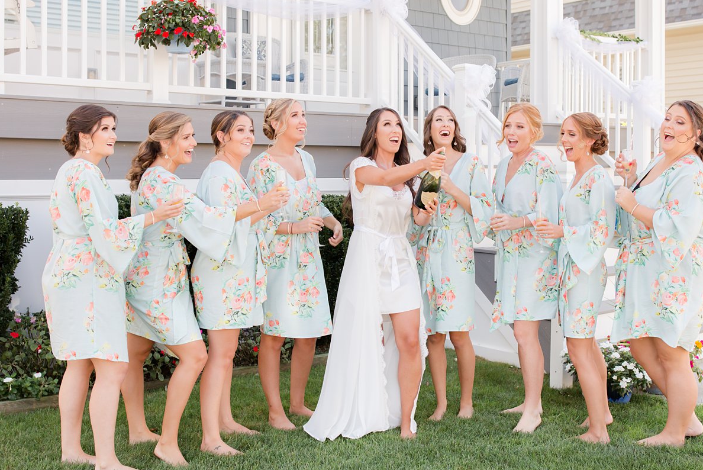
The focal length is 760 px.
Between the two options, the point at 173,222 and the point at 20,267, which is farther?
the point at 20,267

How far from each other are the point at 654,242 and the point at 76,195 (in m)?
2.71

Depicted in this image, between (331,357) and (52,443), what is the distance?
4.72 ft

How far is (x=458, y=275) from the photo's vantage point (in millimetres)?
4226

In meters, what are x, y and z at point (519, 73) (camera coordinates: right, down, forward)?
(2.19, -2.09, 9.73)

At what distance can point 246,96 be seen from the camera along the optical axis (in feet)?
20.4

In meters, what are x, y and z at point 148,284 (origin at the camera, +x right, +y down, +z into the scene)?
(-0.93, 0.23, 3.55)

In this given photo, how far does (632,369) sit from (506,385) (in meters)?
0.83

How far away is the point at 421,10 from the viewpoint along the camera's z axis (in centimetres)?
1020

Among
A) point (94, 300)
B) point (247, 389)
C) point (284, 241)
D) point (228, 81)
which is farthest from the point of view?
point (228, 81)

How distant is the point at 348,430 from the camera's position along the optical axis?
3923 millimetres

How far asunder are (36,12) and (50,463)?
588 centimetres

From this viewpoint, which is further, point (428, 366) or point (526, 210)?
point (428, 366)

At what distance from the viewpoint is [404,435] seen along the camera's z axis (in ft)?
12.8

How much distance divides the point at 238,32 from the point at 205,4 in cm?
33

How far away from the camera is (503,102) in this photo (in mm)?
9863

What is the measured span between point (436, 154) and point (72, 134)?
5.41ft

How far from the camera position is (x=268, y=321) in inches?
161

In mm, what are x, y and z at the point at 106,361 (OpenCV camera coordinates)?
(-1069, 550, 3372)

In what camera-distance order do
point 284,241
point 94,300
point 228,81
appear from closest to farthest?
point 94,300 → point 284,241 → point 228,81

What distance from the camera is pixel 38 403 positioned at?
4.53 m

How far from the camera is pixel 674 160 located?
3725mm
